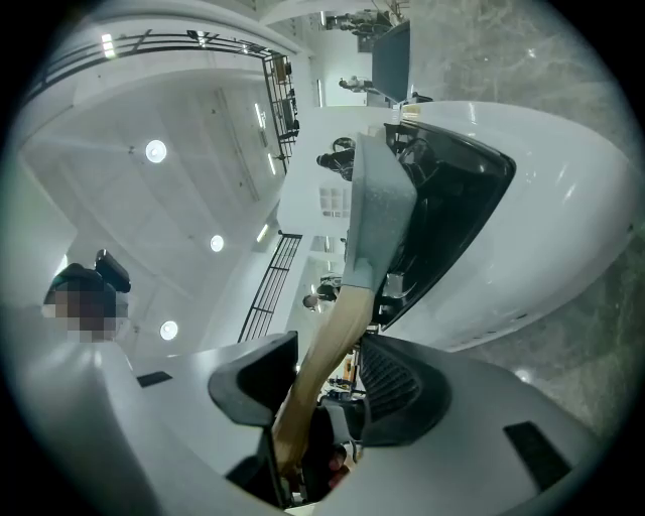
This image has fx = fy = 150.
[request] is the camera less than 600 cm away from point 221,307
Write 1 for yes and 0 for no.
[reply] 1
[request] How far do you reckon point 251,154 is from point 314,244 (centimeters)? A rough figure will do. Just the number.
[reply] 458
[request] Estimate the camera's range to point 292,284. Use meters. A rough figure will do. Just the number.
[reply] 4.09
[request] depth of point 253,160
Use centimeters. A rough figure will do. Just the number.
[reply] 532
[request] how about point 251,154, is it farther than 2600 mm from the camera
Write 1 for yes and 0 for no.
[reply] 1
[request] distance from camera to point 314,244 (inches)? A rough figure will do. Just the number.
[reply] 201
